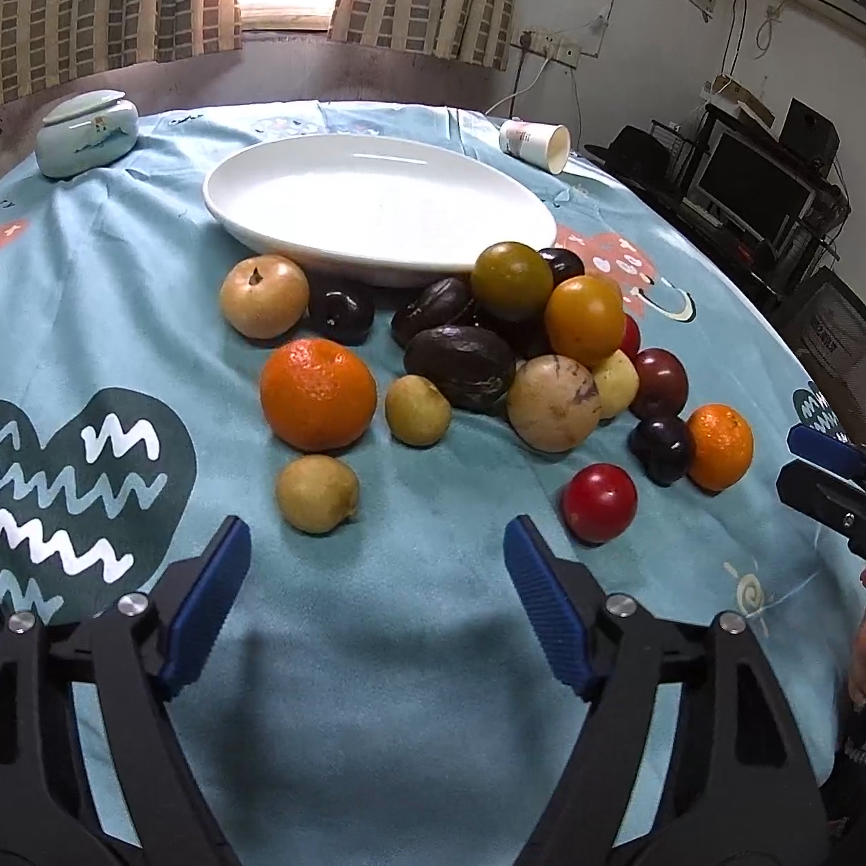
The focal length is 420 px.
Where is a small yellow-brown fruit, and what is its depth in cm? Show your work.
Location: (316, 494)
Edges: (279, 512), (356, 474)
Size in the image = sqrt((356 - 279)^2 + (512 - 474)^2) = 86 px
Real size ≈ 2.8 cm
Distance from the camera = focal length * real size / size in the image = 420 * 2.8 / 86 = 13.7 cm
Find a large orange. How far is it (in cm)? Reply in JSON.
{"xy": [318, 394], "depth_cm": 14.7}
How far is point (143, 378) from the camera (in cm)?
17.2
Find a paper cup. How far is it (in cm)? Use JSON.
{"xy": [538, 143], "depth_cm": 42.9}
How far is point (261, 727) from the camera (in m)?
0.096
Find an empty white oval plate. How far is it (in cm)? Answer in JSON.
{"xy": [377, 201], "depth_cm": 30.2}
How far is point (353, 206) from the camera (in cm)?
29.2
